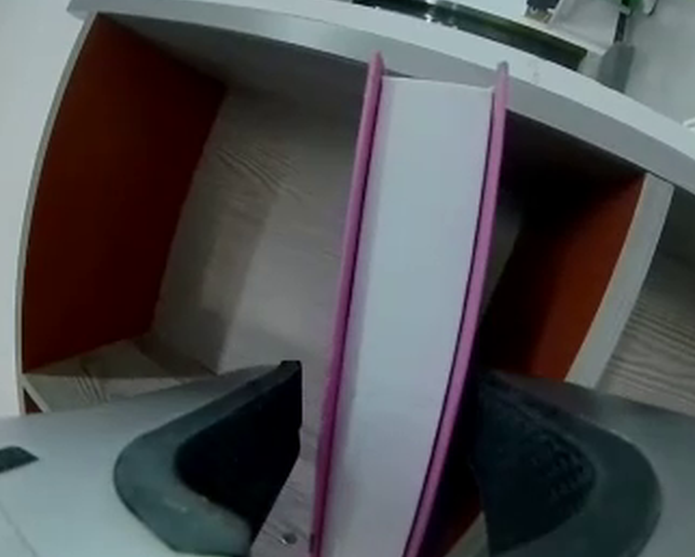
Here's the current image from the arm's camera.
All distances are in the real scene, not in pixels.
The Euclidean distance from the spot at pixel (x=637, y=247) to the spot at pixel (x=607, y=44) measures 3508 millimetres.
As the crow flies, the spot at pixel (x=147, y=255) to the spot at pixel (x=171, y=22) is 203 millimetres.
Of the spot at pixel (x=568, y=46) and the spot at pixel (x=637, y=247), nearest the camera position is the spot at pixel (x=637, y=247).
